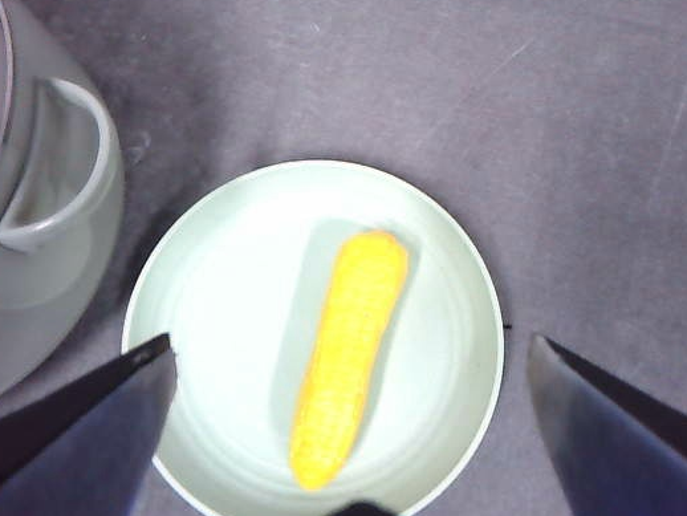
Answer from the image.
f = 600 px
Query: Give me the depth of the plate at pixel (223, 316). Report lengths in m. If it isn't there, say "can't see it".
Result: 0.345m
Query: Estimate the distance between the camera and pixel (340, 45). Report lengths in m.
Result: 0.394m
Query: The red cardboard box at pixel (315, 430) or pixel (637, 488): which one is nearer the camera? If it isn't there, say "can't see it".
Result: can't see it
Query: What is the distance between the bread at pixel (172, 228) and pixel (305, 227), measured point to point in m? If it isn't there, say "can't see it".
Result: can't see it
Query: What's the difference between how far pixel (374, 86) is and how far pixel (314, 350) is from the camera in m?
Result: 0.076m
